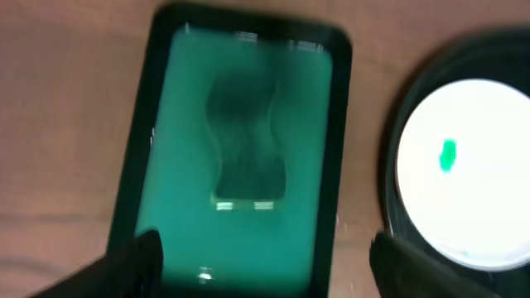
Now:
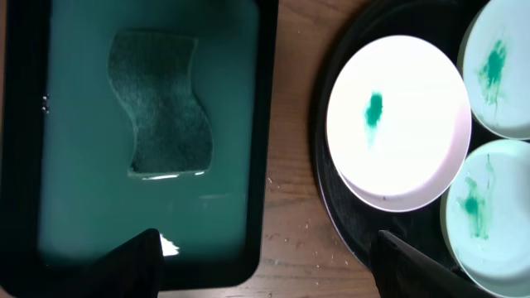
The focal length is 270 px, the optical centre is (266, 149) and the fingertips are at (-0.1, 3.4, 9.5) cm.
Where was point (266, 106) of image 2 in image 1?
[338, 145]
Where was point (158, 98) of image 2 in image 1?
[242, 135]
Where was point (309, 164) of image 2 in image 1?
[378, 205]
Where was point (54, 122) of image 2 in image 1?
[157, 150]
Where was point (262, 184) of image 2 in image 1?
[333, 218]
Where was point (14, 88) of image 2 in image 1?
[137, 119]
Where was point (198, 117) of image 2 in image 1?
[274, 153]
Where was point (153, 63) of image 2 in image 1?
[241, 104]
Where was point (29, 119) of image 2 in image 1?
[142, 145]
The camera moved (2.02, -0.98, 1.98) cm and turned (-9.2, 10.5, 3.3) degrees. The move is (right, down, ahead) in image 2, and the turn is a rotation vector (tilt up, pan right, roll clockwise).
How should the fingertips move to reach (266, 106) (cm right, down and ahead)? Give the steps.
In image 1: (338, 145)
Lens distortion: small
Corrected for the turn = (338, 145) rotated by (9.2, -10.5, -3.3) degrees = (286, 99)
Shift in x = 286 - 266 = 20 px
Pixels from centre = 286 - 266 = 20 px
Depth = (focal length * move right - pixels from centre * move ahead) / shift = (270 * 2.02 - 20 * 1.98) / 20 = (545.4 - 39.6) / 20 = 505.8 / 20 = 25.3 cm
Right of the camera = (x - centre x) * depth / focal length = (266 - 266) * 25.3 / 270 = 0.0 cm
Down from the camera = (y - centre y) * depth / focal length = (106 - 149) * 25.3 / 270 = -4.0 cm
From the fingertips = (right, down, depth) - fingertips = (0.0, -4.0, 25.3) - (-0.1, 3.4, 9.5) = (0.1, -7.4, 15.8) cm
Between the fingers? no
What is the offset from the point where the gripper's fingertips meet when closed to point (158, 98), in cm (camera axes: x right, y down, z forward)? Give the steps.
In image 1: (242, 135)
Lens distortion: small
Corrected for the turn = (242, 135) rotated by (9.2, -10.5, -3.3) degrees = (187, 92)
Shift in x = 187 - 158 = 29 px
Pixels from centre = 187 - 266 = -79 px
Depth = (focal length * move right - pixels from centre * move ahead) / shift = (270 * 2.02 - (-79) * 1.98) / 29 = (545.4 - (-156.42)) / 29 = 701.82 / 29 = 24.2 cm
Right of the camera = (x - centre x) * depth / focal length = (158 - 266) * 24.2 / 270 = -9.7 cm
Down from the camera = (y - centre y) * depth / focal length = (98 - 149) * 24.2 / 270 = -4.6 cm
From the fingertips = (right, down, depth) - fingertips = (-9.7, -4.6, 24.2) - (-0.1, 3.4, 9.5) = (-9.6, -8.0, 14.7) cm
Between the fingers? no
